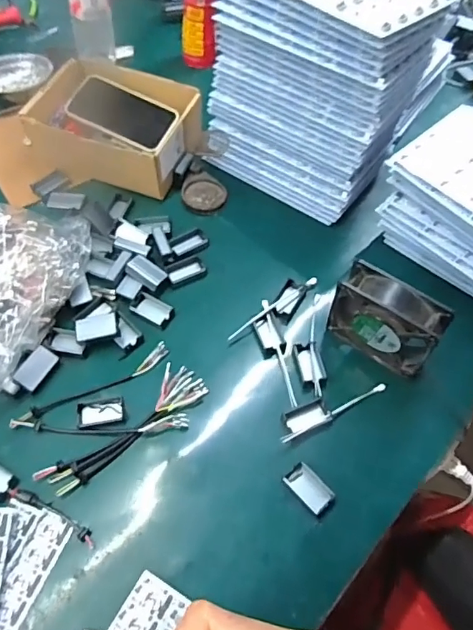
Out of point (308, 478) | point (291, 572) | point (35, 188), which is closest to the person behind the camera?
point (291, 572)

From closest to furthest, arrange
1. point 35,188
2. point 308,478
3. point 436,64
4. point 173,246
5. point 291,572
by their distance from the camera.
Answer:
point 291,572 < point 308,478 < point 173,246 < point 35,188 < point 436,64

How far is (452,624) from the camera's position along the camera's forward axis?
0.627 m

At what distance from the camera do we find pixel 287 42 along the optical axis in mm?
596

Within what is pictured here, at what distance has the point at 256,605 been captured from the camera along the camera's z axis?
45.8 cm

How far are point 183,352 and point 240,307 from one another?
3.92 inches

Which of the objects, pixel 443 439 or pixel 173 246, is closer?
pixel 443 439

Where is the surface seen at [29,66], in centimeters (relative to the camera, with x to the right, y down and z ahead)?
(-37.4, -44.9, 88.8)

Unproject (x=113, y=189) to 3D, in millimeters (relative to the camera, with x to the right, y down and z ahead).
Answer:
(-186, -190, 744)

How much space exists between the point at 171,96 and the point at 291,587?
0.674 metres

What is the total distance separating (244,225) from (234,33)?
0.824 feet

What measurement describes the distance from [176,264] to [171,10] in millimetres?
675

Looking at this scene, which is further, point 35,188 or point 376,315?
point 35,188

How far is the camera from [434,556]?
65.6 centimetres

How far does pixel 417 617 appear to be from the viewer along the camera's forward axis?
2.142ft

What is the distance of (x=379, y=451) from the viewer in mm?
556

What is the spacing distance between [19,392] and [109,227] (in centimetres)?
25.2

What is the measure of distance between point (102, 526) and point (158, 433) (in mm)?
108

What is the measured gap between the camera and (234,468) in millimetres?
528

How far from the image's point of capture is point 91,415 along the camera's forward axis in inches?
21.94

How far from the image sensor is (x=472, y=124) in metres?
0.665

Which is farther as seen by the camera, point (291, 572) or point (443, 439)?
point (443, 439)

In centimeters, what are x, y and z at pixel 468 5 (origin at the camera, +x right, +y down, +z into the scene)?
(50.8, -67.6, 107.4)
